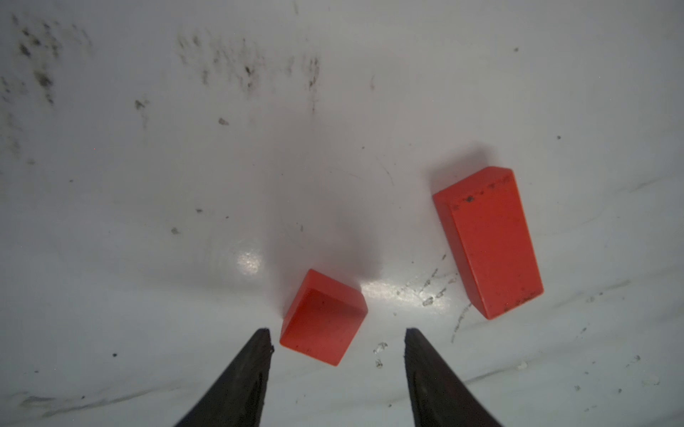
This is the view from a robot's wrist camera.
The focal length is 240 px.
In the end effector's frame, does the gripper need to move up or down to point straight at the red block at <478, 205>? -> Up.
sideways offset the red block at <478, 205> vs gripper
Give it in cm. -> Right 5.7 centimeters.
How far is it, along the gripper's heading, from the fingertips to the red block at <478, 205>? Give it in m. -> 0.025 meters.
